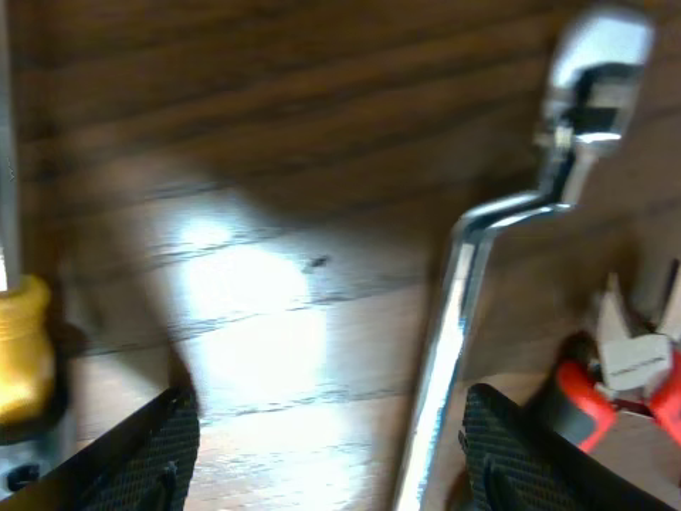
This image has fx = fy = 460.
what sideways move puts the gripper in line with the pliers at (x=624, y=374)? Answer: Right 6.0cm
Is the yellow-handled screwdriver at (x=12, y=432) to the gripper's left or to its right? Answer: Left
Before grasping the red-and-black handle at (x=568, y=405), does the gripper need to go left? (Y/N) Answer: N
